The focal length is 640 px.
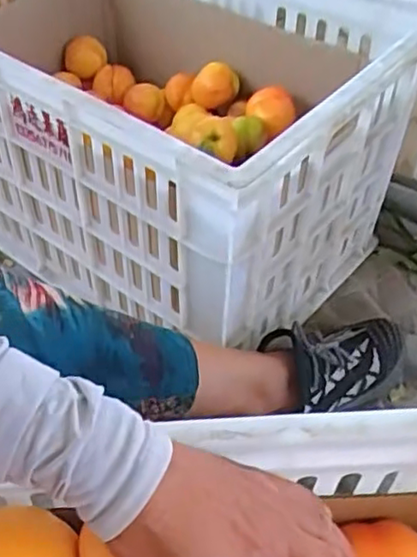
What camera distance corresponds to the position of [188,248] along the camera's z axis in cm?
57.1

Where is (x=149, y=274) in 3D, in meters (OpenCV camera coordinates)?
(-0.059, -0.003, 0.643)

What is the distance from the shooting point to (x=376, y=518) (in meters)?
0.401

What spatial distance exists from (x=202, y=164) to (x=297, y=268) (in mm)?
221

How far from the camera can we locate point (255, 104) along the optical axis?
77.4 centimetres

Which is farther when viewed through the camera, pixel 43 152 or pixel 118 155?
pixel 43 152

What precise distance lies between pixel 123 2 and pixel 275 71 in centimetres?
25.4

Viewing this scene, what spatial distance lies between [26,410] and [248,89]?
0.621 meters

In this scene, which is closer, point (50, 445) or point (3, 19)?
point (50, 445)

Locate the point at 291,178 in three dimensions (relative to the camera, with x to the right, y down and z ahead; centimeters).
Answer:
(7.0, -8.4, 56.6)

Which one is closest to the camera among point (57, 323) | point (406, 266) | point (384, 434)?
point (384, 434)

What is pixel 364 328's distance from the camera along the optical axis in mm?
687

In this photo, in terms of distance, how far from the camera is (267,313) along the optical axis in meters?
0.680

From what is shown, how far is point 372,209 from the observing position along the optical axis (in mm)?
795

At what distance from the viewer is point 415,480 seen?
15.48 inches

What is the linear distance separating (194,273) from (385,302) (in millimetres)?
311

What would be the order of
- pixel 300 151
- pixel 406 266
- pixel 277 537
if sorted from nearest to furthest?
pixel 277 537, pixel 300 151, pixel 406 266

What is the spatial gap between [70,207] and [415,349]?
40.9 centimetres

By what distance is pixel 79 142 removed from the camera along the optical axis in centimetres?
59.9

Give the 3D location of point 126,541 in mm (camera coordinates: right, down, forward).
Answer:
(-36, 117, 278)

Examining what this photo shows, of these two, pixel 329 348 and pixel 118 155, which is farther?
pixel 329 348

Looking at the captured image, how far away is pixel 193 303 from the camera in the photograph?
2.045 feet
